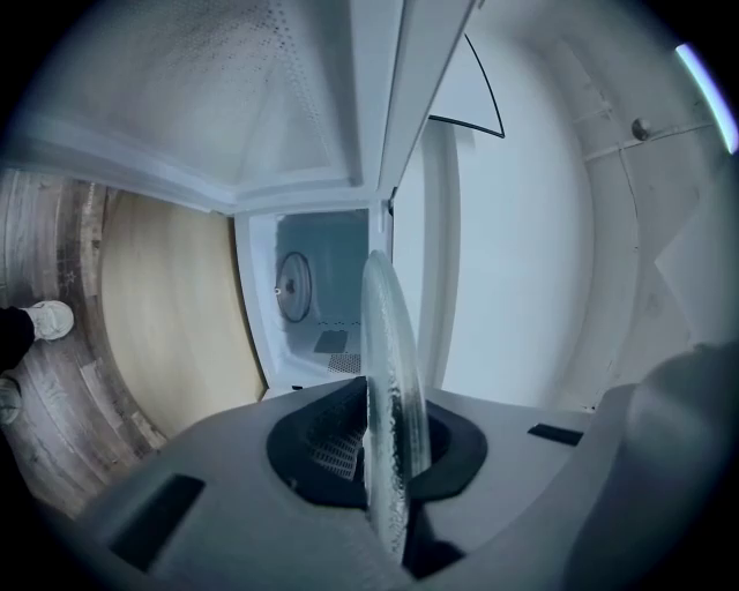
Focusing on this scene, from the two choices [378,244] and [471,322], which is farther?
[471,322]

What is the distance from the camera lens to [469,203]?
832mm

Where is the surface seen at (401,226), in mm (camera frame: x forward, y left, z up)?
(980, -182, 396)

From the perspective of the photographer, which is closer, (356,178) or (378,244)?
(356,178)

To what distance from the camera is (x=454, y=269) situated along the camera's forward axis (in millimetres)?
945

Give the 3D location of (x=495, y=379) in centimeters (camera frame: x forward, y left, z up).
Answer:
(105.8, -93.8, -64.1)

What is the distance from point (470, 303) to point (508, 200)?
0.691 meters

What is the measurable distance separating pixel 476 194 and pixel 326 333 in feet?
3.452

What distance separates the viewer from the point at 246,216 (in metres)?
0.211

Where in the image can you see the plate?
(387, 380)

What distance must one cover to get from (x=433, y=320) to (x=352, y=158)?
1088mm

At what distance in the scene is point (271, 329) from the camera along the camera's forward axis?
0.303 meters

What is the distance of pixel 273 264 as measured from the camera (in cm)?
31.4

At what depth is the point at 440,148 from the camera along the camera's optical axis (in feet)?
2.910

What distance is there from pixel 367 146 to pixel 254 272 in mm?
240

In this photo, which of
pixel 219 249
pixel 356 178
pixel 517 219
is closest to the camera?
pixel 356 178

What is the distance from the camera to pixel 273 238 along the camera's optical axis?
0.976 ft

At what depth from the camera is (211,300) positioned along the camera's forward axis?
19.7cm
